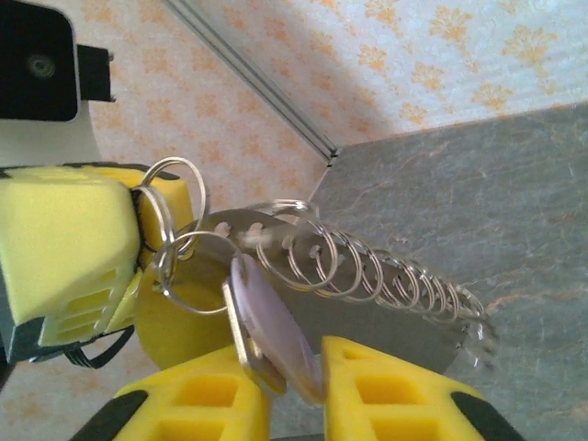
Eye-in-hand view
estimated depth of the key seen at (271, 335)	6.5cm
closest between the spot at (241, 299) and the spot at (436, 59)	The spot at (241, 299)
viewer distance to the spot at (446, 61)	49.8cm
measured depth of the spot at (68, 236)	7.9cm
the spot at (354, 170) depth	72.5cm
